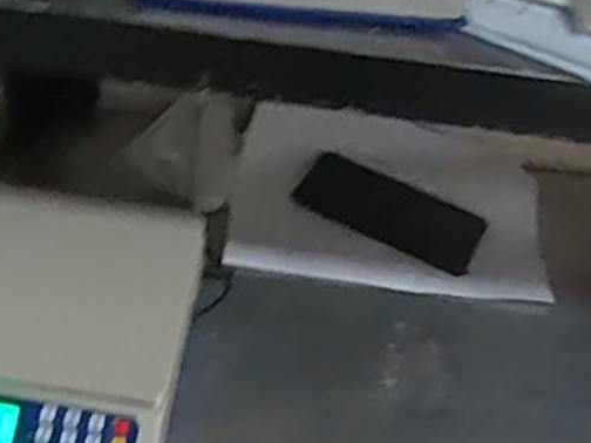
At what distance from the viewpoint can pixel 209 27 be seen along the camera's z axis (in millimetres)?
415

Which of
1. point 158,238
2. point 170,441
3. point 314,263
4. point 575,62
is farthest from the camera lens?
point 314,263

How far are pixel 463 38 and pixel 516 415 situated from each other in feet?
1.112

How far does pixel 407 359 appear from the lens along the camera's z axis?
0.677 metres

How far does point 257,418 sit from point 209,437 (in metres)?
0.040

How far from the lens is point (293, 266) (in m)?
0.728

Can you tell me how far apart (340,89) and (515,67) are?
8.6 cm

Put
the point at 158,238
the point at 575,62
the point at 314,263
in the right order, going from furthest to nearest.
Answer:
the point at 314,263, the point at 158,238, the point at 575,62

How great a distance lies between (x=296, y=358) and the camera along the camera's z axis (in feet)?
2.178

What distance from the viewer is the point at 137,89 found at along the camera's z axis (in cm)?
73.3

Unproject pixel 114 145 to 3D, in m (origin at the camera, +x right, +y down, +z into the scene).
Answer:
(-0.162, -0.067, 0.747)

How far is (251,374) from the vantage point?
64.7 centimetres

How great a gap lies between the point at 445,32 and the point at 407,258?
0.330 metres

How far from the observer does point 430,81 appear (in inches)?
16.94

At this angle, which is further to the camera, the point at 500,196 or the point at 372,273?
the point at 500,196

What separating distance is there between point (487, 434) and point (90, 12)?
1.397 feet

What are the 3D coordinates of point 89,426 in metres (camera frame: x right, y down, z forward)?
(-0.134, 0.134, 0.549)

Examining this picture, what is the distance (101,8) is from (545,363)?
464 mm

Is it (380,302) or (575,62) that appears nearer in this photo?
(575,62)

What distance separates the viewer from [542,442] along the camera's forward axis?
65.1cm

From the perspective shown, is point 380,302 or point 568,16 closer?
point 568,16

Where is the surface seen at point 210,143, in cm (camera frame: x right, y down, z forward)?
(-8.0, -7.3, 79.1)

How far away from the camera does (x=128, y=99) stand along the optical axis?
0.735 m
